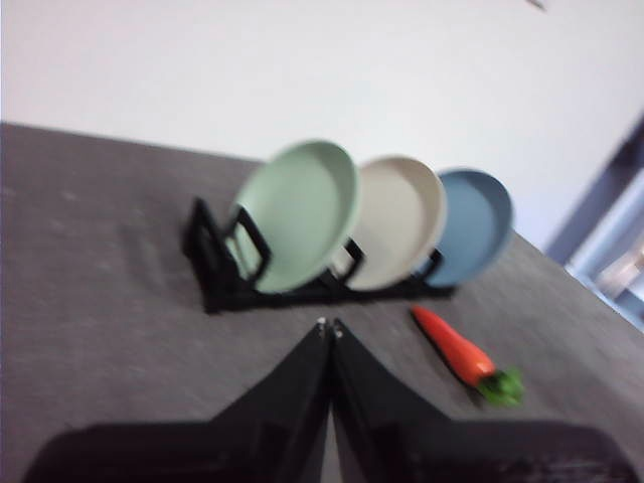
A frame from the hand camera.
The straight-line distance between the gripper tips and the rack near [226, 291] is 38 centimeters.
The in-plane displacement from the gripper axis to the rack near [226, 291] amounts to 11 centimeters left and 15 centimeters down.
